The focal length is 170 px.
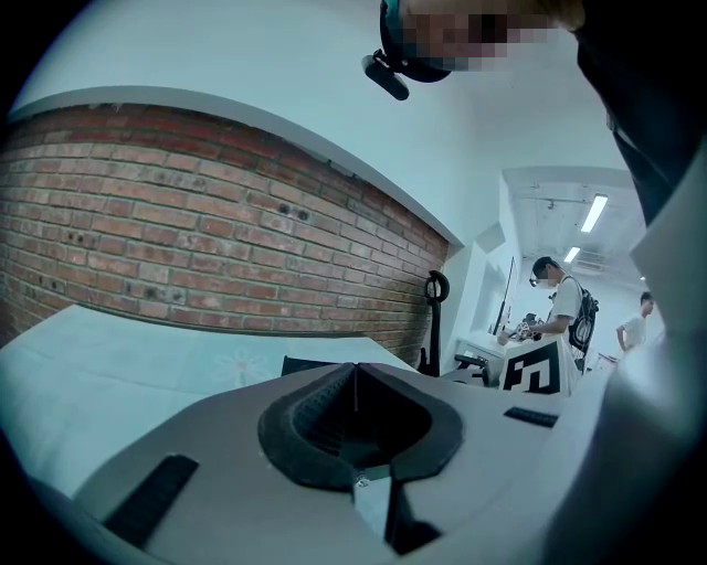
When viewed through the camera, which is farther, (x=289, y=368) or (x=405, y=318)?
(x=405, y=318)

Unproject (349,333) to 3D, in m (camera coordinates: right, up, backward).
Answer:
(-0.021, -0.242, -0.750)

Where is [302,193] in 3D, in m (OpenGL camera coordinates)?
(-0.182, 0.308, -0.530)

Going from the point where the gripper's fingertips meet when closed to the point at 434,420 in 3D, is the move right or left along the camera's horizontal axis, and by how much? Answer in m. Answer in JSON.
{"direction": "right", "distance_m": 0.021}

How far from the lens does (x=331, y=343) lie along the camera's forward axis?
0.61 meters

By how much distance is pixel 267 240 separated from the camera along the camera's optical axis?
0.50m

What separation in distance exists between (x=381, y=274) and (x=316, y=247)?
358 millimetres

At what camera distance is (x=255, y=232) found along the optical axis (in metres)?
0.48

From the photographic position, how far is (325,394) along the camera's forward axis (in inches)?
3.15

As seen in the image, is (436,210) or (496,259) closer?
(436,210)

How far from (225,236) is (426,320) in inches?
49.76

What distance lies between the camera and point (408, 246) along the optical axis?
0.89 m

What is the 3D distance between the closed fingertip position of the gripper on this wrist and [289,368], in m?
0.26

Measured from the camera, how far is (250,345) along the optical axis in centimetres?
43.0

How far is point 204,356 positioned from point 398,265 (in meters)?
0.87

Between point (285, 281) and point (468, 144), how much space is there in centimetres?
157.4

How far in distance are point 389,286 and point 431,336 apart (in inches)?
12.66

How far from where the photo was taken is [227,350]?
0.37 m

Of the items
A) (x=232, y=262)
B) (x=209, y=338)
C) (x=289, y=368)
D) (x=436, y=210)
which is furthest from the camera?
(x=436, y=210)

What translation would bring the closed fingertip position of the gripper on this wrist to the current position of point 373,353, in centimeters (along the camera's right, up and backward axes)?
(6.7, -22.2, -49.5)

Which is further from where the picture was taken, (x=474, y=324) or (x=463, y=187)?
(x=474, y=324)

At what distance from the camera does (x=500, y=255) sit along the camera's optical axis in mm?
1827

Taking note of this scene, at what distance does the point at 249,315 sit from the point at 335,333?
1.183 ft

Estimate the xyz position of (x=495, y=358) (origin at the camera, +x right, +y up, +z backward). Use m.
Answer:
(0.974, -0.529, -0.890)

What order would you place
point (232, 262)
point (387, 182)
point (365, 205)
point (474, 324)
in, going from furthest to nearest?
1. point (474, 324)
2. point (365, 205)
3. point (387, 182)
4. point (232, 262)

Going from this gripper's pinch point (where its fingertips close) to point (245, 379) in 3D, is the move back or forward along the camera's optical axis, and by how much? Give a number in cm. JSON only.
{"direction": "forward", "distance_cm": 19.4}

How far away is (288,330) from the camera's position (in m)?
0.60
